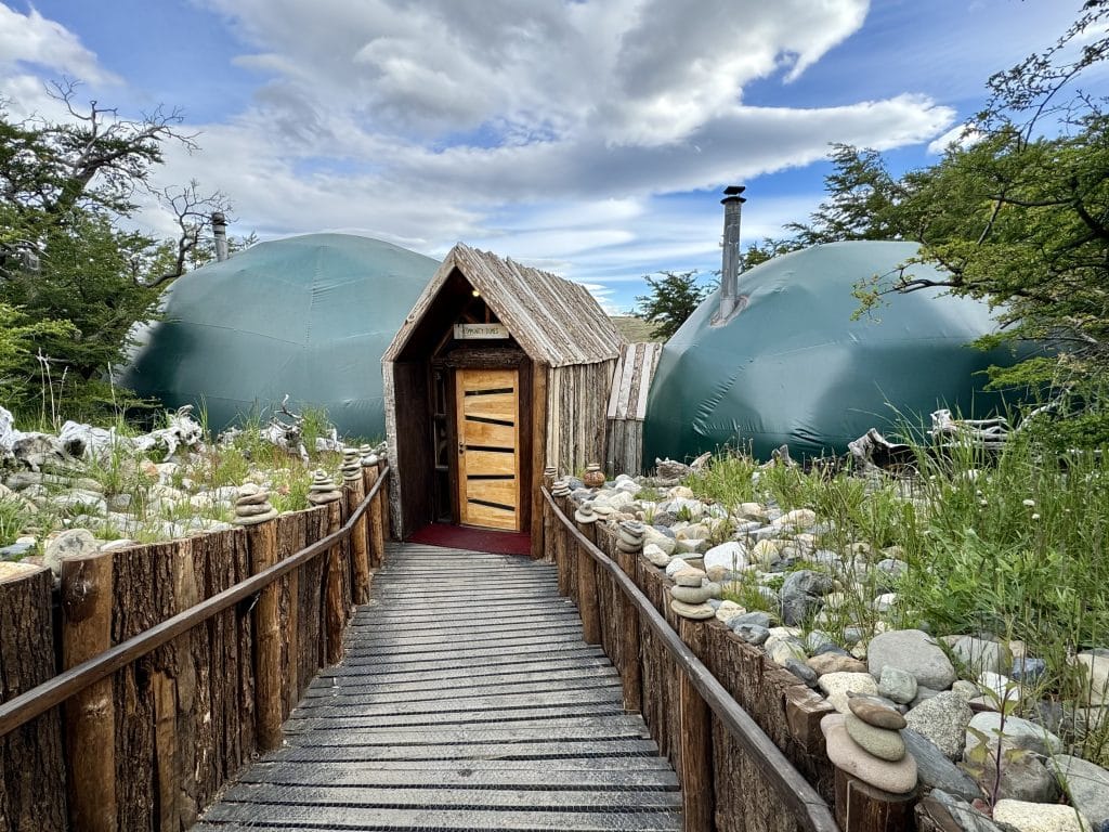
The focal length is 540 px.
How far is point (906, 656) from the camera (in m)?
1.990
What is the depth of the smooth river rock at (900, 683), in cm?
180.8
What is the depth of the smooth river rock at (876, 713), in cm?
128.1
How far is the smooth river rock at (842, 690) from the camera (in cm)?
187.4
